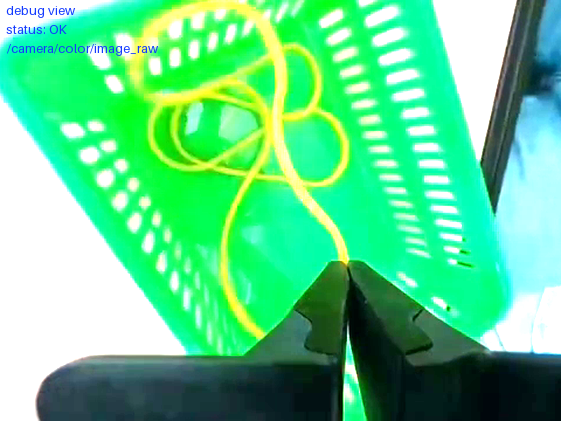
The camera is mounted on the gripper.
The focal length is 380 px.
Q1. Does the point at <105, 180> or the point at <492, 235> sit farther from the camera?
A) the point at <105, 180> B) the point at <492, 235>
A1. B) the point at <492, 235>

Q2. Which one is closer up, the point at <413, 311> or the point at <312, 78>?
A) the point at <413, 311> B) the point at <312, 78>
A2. A) the point at <413, 311>

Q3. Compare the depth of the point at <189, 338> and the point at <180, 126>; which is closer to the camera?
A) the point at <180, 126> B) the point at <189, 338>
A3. B) the point at <189, 338>

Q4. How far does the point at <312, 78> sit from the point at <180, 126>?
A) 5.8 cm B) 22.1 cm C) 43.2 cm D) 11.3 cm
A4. A) 5.8 cm

